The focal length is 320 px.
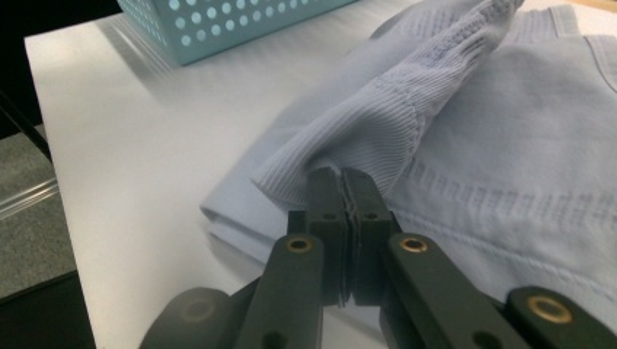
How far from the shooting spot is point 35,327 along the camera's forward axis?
0.320 m

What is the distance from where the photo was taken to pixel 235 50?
1.030ft

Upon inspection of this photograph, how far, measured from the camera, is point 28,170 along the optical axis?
1.269m

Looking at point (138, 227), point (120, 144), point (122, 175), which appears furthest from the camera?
point (120, 144)

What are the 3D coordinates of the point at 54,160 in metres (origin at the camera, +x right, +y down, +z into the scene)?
(-0.181, -0.010, 0.225)

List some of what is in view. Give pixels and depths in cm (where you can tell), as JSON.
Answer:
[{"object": "basket", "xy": [219, 22], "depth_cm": 29.1}, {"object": "garment", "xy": [510, 146]}]

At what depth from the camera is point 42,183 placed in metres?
1.213

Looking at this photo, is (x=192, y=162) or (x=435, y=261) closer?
(x=435, y=261)

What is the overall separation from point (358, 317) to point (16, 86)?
1.508 meters

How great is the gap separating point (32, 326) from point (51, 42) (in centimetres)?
30.7

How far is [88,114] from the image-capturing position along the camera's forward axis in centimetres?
25.8

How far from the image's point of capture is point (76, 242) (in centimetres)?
17.8

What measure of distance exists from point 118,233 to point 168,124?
0.313 ft

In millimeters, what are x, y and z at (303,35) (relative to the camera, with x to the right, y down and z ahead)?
(-5, -143, 327)

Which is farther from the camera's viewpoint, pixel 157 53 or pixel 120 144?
pixel 157 53

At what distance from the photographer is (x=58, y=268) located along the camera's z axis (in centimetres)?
96.8

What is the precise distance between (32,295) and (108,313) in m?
0.304

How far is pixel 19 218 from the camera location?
43.79 inches
